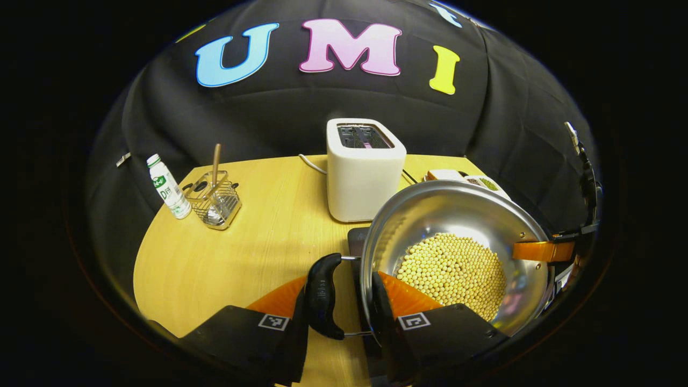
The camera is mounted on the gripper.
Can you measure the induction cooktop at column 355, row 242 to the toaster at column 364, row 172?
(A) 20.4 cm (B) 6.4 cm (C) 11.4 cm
C
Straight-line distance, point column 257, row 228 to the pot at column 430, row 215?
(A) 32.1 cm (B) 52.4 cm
A
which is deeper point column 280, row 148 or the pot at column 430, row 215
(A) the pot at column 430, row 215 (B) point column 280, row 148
B
